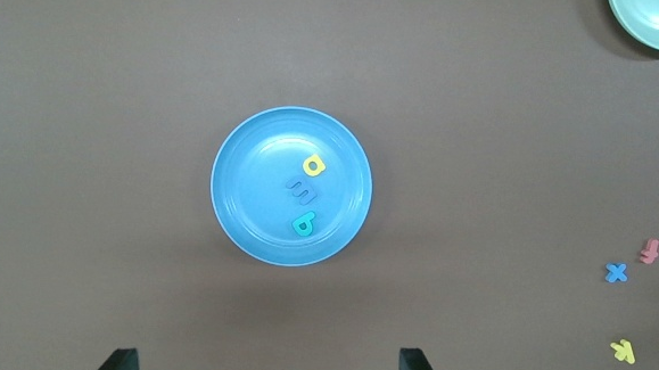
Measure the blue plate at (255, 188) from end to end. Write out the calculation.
Physical size ≈ 19.9 cm
Opposite edges: (209, 186), (372, 186)
Size in the image = 372 − 209 = 163 px
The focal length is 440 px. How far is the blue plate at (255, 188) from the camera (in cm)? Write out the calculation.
Depth = focal length × physical size / size in the image = 440 × 19.9 / 163 = 53.7 cm
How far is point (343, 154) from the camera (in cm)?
55.0
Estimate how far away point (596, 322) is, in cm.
59.0
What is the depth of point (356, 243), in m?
0.575
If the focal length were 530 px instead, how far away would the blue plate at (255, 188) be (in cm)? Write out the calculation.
Depth = focal length × physical size / size in the image = 530 × 19.9 / 163 = 64.7 cm
